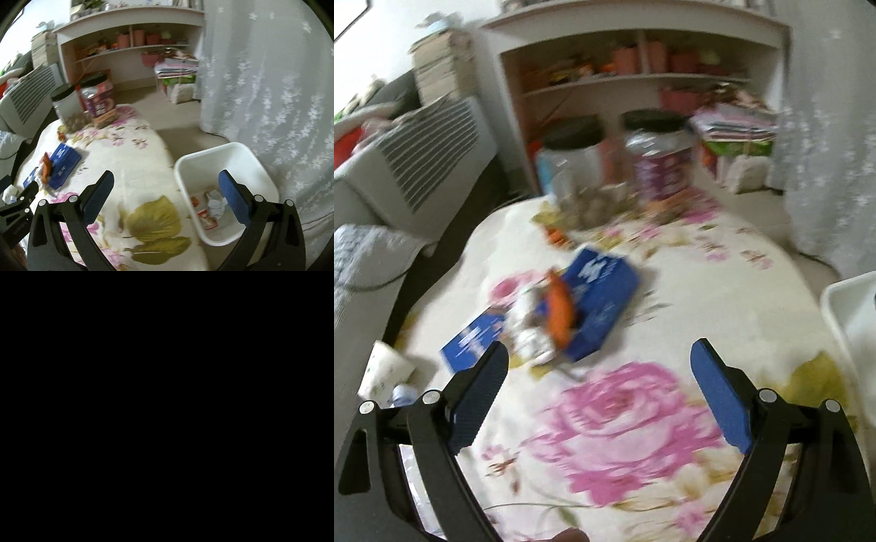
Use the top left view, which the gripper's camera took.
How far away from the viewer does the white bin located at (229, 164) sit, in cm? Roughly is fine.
about 38 centimetres
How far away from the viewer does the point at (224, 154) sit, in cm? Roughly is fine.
about 35 centimetres
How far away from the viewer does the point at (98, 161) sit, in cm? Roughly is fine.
about 29 centimetres
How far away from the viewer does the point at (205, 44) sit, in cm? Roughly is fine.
about 62 centimetres
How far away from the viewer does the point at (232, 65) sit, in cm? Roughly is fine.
about 42 centimetres
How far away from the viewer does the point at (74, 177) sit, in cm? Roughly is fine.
about 25 centimetres
